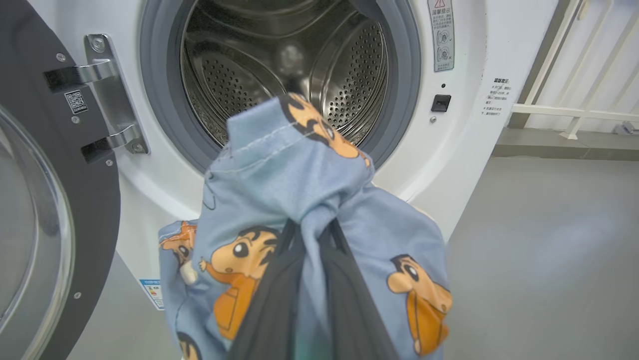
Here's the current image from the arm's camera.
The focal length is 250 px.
Roughly how far is point (518, 233) from point (64, 58) in the actual scene? Answer in a sentence. -> It's about 1.039 m.
Which one is more distant from the lens: point (86, 187) or point (505, 74)? Answer in a sentence. -> Point (505, 74) is the more distant one.
Between point (167, 159) and point (64, 58), which is further from where the shot was taken? Tell me briefly. -> Farther: point (167, 159)
Which lies at the greater depth: point (495, 269) or point (535, 136)? Answer in a sentence. -> I'd go with point (535, 136).
